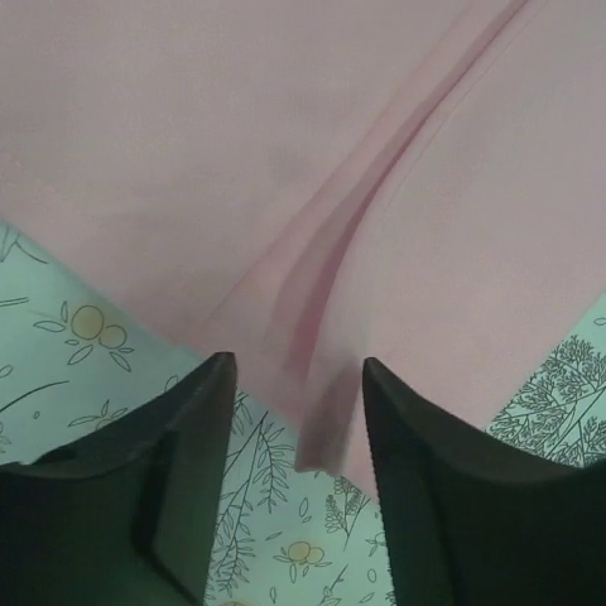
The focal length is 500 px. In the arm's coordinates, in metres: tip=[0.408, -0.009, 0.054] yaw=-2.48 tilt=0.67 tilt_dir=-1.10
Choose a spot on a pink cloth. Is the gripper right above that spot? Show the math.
Pink cloth: at (311, 188)
Where the gripper would land: (281, 333)
Gap right in the picture ≈ 0.011 m
Gap up in the picture ≈ 0.053 m
Picture right, in the arm's axes = (cos(yaw), sin(yaw)) = (cos(-2.48), sin(-2.48)) = (-0.789, -0.614)
Picture up, in the arm's axes = (-sin(yaw), cos(yaw)) = (0.614, -0.789)
Move = gap right · picture right + gap up · picture up = 0.011 · (-0.789, -0.614) + 0.053 · (0.614, -0.789) = (0.024, -0.049) m
Goal = tip + move = (0.408, -0.009) + (0.024, -0.049) = (0.432, -0.058) m
Length of the move = √(0.024² + (-0.049)²) = 0.055 m
Lined up (within 0.02 m)? 0.055 ≥ 0.02, so no
